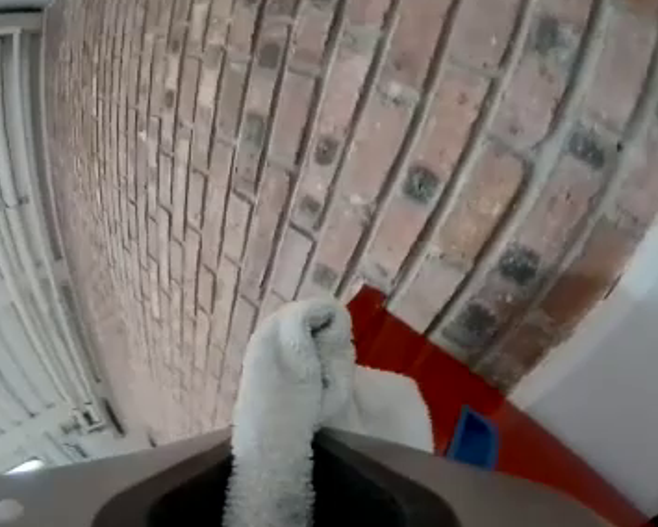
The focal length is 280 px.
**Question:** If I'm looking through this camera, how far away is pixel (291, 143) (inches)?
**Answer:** About 13.8 inches from the camera.

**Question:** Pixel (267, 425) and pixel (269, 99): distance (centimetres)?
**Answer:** About 38.4 centimetres.

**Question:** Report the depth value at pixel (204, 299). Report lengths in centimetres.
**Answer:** It's roughly 56.9 centimetres from the lens.

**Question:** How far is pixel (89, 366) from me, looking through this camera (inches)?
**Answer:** That's 84.0 inches.

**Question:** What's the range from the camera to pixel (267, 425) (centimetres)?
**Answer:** About 7.8 centimetres.

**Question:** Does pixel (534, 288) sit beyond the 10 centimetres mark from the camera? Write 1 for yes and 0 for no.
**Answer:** 1

